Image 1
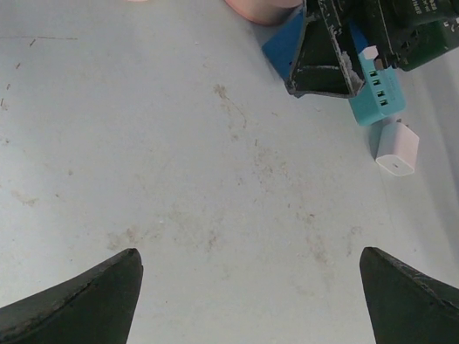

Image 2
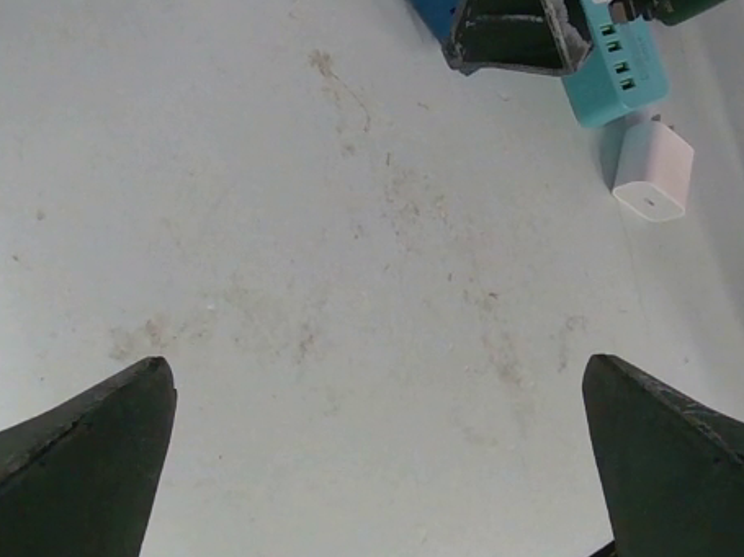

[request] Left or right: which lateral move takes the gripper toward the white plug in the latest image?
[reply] right
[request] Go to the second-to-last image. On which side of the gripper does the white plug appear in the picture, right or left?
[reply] right
